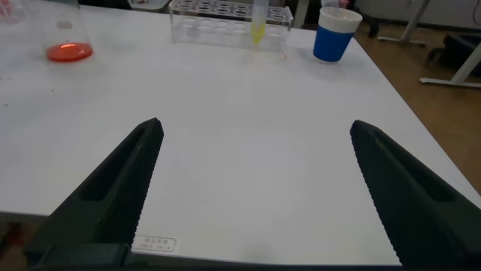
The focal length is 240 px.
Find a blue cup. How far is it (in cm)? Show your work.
Pixel: (340, 19)
Edge pixels: (317, 32), (351, 38)
Span in the image = √((351 - 317)² + (38 - 32)²) = 35 px
Actual span ≈ 6.4 cm
Depth = focal length · actual span / span in the image = 240 · 6.4 / 35 = 43.9 cm
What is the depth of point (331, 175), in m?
0.286
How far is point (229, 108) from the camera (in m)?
0.364
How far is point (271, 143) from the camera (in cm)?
31.7
